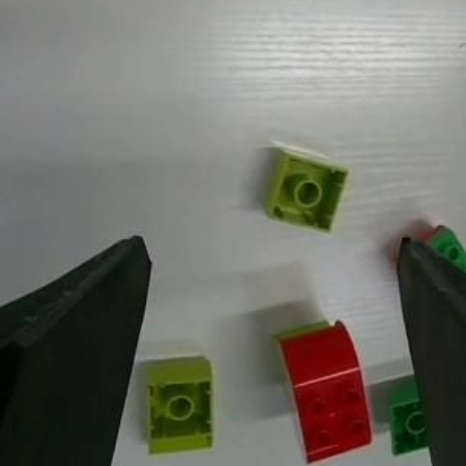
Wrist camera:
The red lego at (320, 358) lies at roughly 27 cm from the camera.
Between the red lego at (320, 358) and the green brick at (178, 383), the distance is 7 cm.
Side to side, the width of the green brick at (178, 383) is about 3 cm.
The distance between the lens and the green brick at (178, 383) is 28 cm.
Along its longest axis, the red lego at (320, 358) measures 6 cm.
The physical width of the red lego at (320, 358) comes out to 3 cm.
